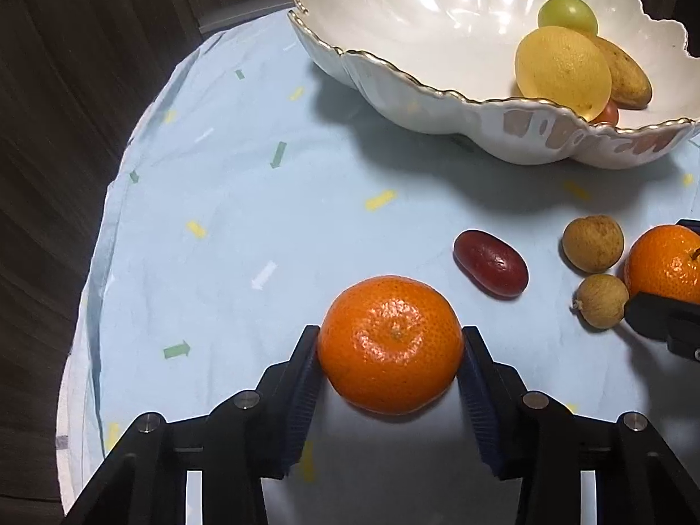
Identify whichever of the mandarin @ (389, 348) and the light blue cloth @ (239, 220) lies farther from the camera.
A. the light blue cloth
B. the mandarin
A.
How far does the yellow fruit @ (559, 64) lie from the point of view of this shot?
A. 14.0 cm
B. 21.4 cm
A.
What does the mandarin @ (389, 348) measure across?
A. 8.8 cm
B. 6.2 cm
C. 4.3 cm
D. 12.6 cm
C.
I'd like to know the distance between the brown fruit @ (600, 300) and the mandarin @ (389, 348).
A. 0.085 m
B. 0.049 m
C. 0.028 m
A.
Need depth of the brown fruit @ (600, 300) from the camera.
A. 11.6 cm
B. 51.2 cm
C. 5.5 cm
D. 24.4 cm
A.
